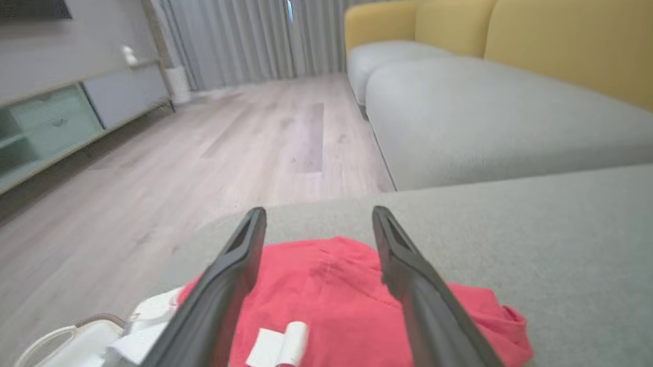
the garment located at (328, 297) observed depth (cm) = 18
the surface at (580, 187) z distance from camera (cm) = 35
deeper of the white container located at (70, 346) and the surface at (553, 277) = white container located at (70, 346)
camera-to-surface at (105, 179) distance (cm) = 144
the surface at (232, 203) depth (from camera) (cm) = 109
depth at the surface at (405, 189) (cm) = 73
